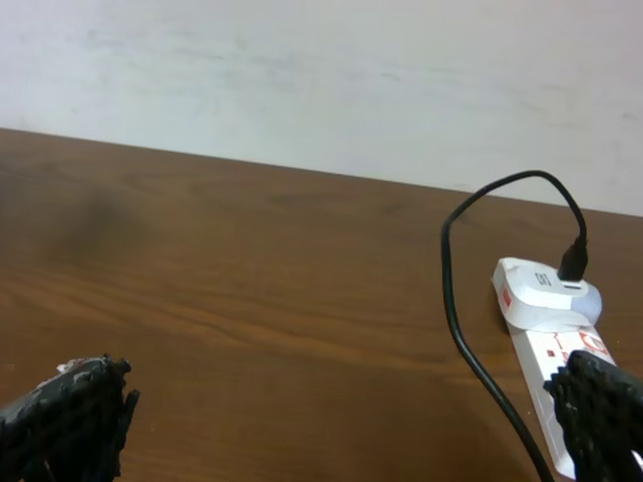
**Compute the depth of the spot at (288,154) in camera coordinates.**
approximately 624 mm

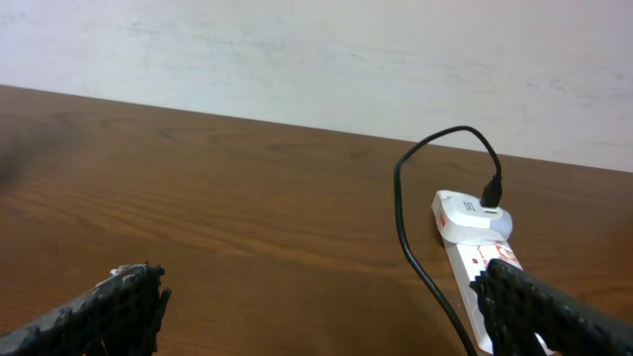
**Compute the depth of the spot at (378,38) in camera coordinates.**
approximately 534 mm

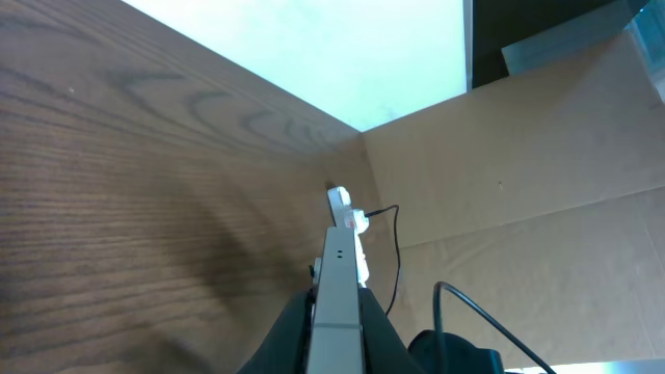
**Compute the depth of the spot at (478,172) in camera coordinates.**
approximately 1012 mm

